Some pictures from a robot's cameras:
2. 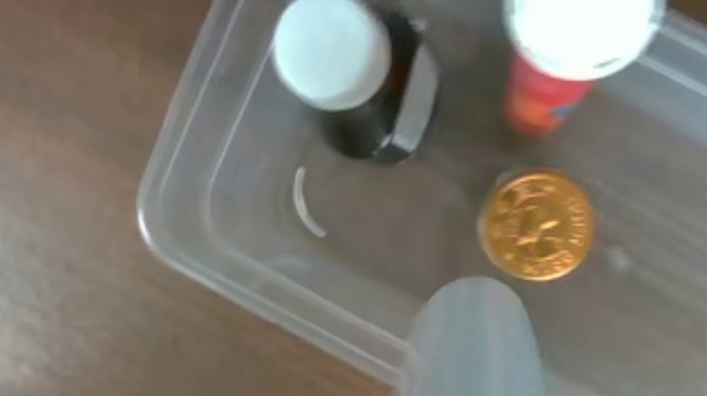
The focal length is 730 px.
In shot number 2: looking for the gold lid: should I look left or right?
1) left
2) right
2) right
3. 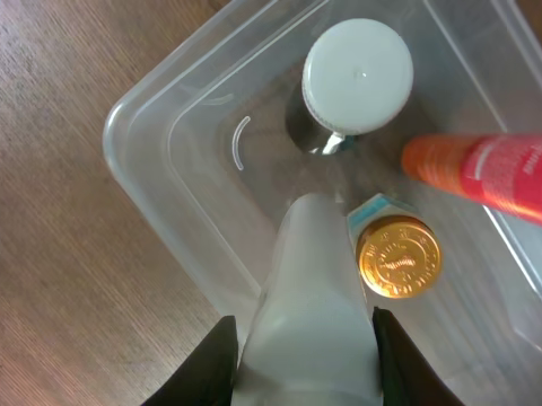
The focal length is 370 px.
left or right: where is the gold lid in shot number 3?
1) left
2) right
2) right
